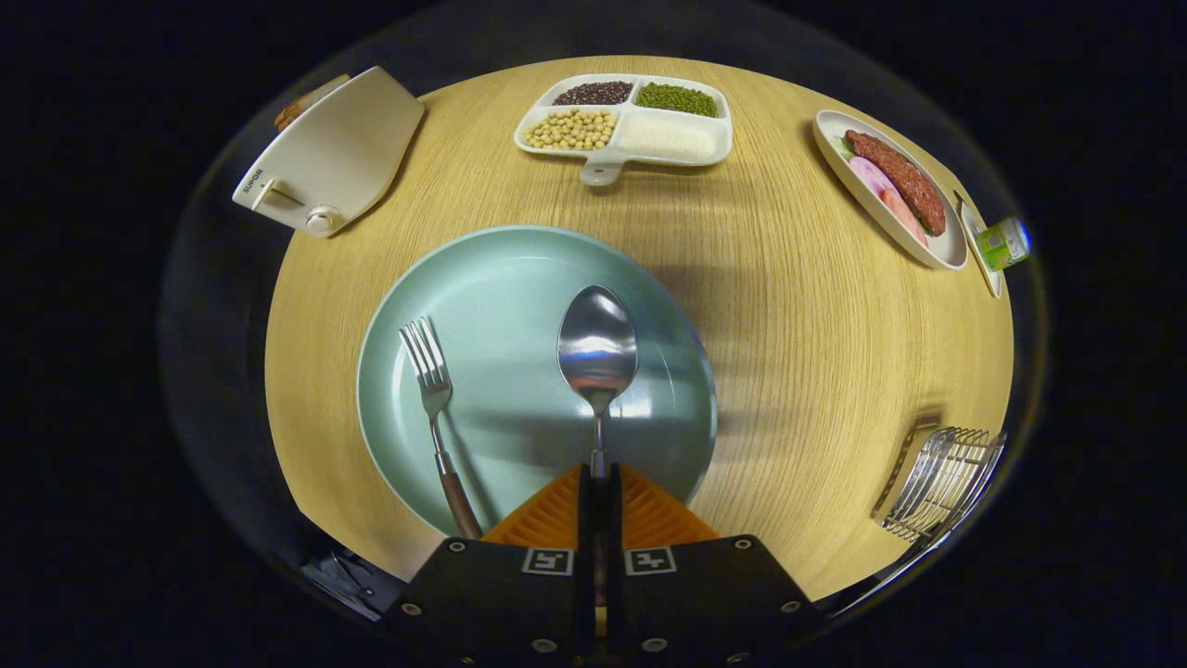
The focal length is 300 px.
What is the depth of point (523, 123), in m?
0.18
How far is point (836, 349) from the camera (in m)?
0.15
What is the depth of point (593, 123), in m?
0.17
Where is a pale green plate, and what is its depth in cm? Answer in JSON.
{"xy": [492, 286], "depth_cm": 16.9}
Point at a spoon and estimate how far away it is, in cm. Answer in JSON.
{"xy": [595, 341], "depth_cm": 14.9}
